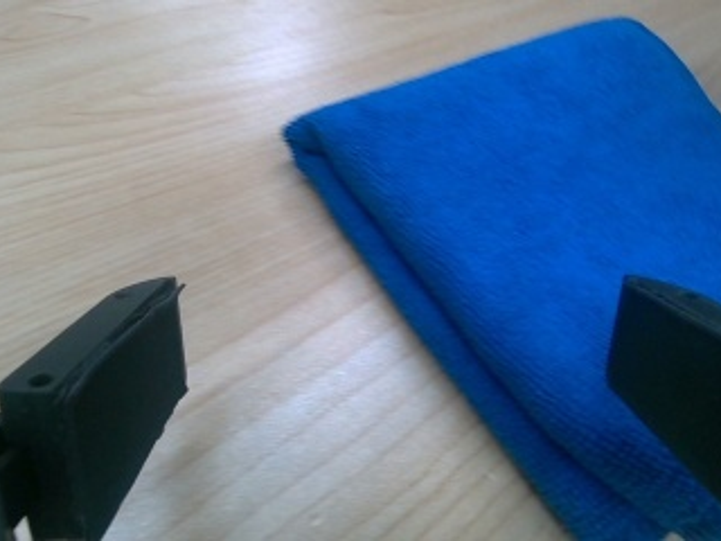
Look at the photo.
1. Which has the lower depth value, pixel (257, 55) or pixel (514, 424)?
pixel (514, 424)
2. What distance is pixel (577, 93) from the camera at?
17.6 centimeters
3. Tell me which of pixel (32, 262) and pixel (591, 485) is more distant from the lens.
pixel (32, 262)
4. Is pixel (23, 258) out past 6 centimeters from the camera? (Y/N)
Y
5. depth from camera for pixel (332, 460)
11.8 centimeters
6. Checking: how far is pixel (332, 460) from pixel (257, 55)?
15.6 centimeters
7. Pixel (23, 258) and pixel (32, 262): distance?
0.3 centimeters
